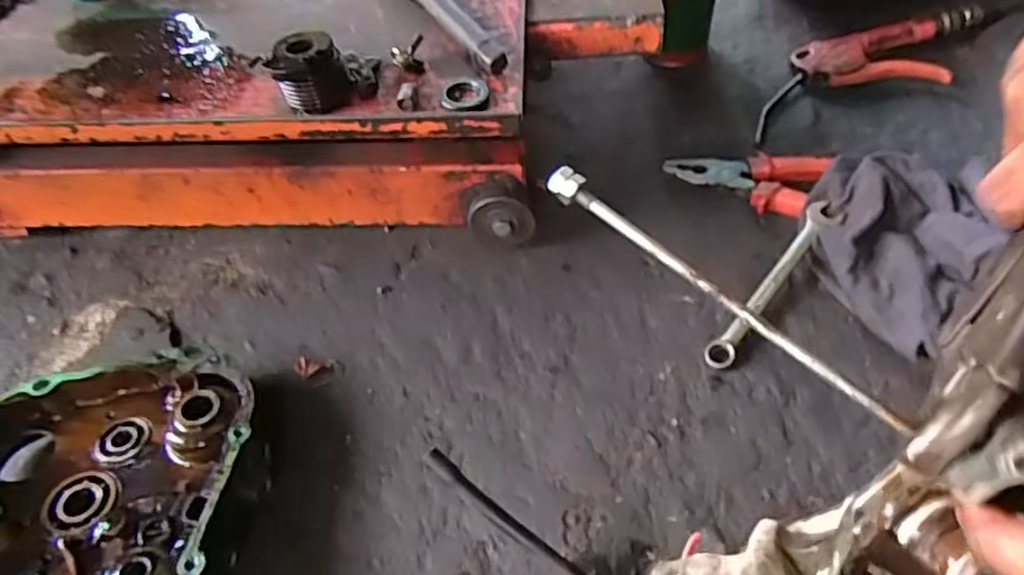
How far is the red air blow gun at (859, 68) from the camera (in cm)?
62.2
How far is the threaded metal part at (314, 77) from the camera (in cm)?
37.1
